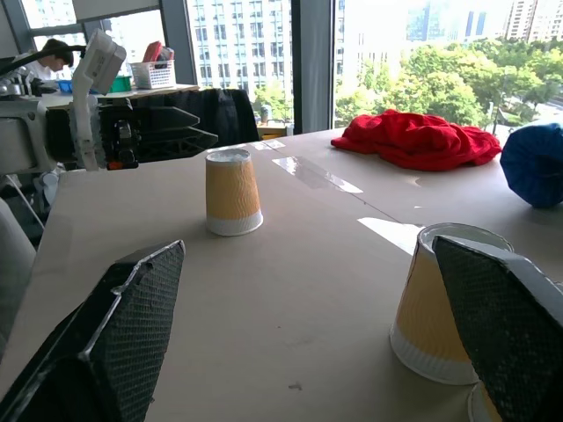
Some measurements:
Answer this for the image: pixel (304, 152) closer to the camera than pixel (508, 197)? No.
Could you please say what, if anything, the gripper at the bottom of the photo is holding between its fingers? The gripper isn't holding anything between its fingers, which are wide open.
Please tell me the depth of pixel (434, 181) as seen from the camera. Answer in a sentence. Pixel (434, 181) sits 51.2 cm from the camera.
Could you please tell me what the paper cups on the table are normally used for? They are normally used for holding drinks.
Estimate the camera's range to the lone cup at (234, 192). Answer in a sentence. The lone cup at (234, 192) is at a depth of 37.1 cm.
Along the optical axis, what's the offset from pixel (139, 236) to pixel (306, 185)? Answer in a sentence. How much farther pixel (306, 185) is than pixel (139, 236) from the camera: 11.4 cm.
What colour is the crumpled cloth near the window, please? Bright red.
